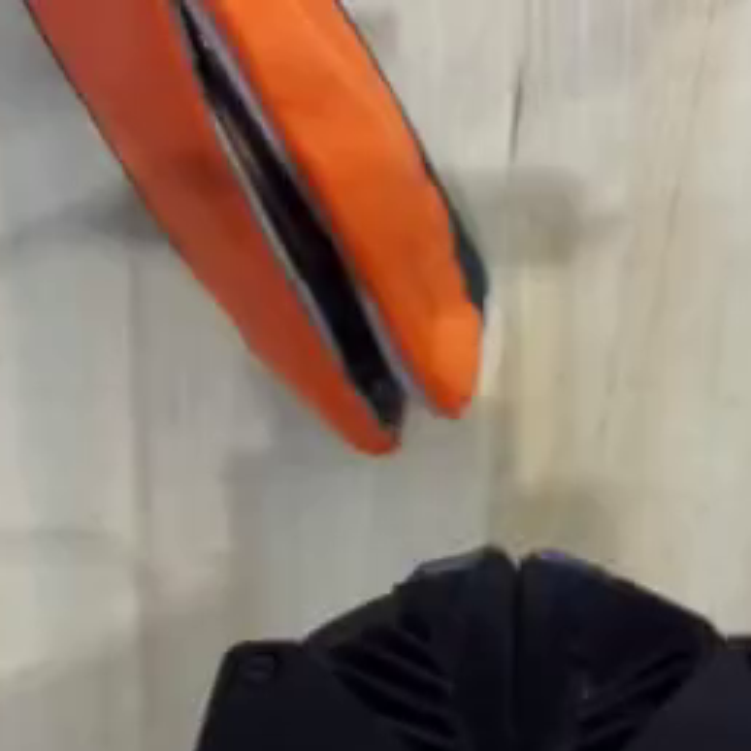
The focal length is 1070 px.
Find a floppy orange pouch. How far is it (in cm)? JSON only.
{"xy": [240, 100], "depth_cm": 27.4}
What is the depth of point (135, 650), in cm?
42.4
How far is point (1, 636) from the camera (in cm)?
40.9
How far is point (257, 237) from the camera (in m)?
0.294
